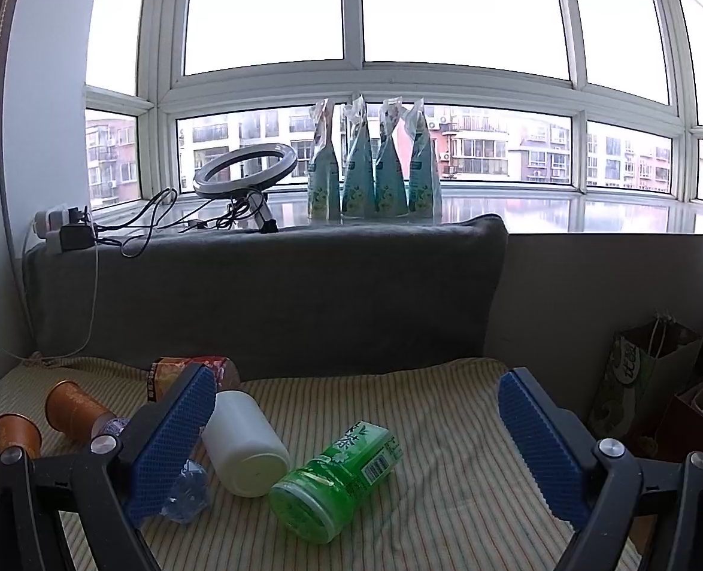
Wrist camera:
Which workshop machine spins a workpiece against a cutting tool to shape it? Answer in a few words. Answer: A lathe
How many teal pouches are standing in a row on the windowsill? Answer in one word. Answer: Four
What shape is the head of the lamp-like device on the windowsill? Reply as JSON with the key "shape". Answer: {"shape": "ring"}
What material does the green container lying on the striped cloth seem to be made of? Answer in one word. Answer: Plastic
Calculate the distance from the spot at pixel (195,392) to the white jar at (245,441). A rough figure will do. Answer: Approximately 224 mm.
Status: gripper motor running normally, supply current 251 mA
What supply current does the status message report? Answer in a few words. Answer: 251 mA
